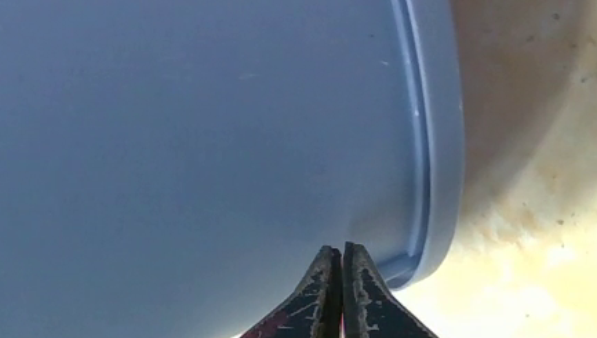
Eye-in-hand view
Of the spot at x=339, y=210 and the spot at x=145, y=28, which lies nearer to the camera?
=> the spot at x=145, y=28
Distance between the spot at x=210, y=215 and the spot at x=145, y=28 please
A rough figure will do. Don't use digits.
=> four centimetres
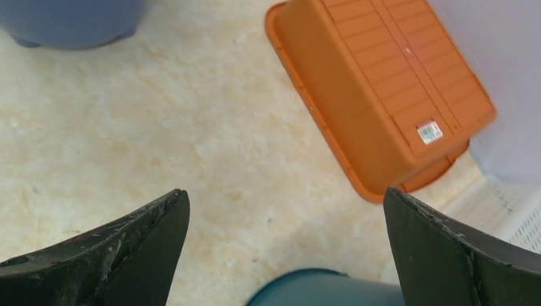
Of the spot at x=366, y=29 and the spot at x=85, y=280, which lies nearer to the camera?
=> the spot at x=85, y=280
Distance between the spot at x=366, y=29 and the spot at x=98, y=137 please
A rough figure will do. Don't use digits.
=> forty centimetres
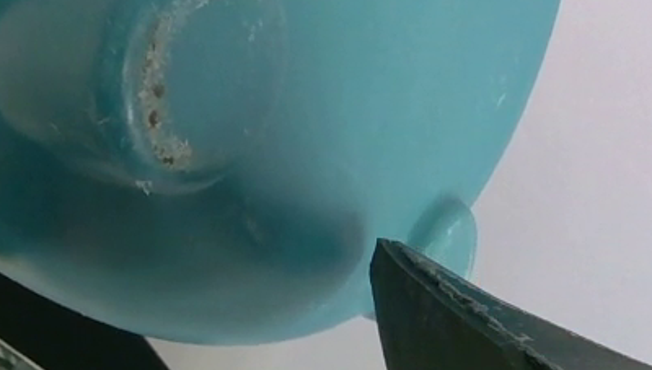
Of the spot at x=119, y=286 and the spot at x=649, y=315, which lies nearer to the camera?
=> the spot at x=119, y=286
Distance between the spot at x=251, y=315 and the spot at x=574, y=323 please
A rough figure will do. Don't use digits.
=> twenty-seven centimetres
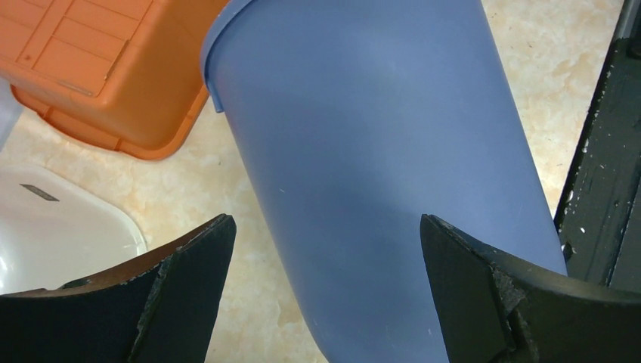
Of the spot at x=279, y=30 and the spot at x=573, y=161, which lies nearer to the camera?
=> the spot at x=279, y=30
Distance between the spot at x=279, y=30 and the spot at x=29, y=274 please
A rough figure will do. Don't use digits.
=> thirty-one centimetres
